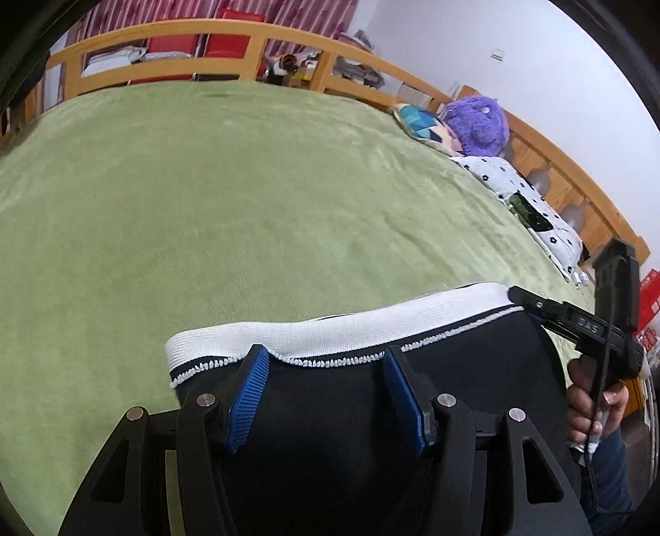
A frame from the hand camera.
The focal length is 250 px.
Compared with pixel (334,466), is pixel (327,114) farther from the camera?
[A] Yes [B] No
A
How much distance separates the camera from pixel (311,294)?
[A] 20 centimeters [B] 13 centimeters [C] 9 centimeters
A
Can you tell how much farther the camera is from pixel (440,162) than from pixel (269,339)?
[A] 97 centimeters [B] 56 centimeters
B
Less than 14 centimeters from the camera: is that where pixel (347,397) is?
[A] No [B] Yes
B
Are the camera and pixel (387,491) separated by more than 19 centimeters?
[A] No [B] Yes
A
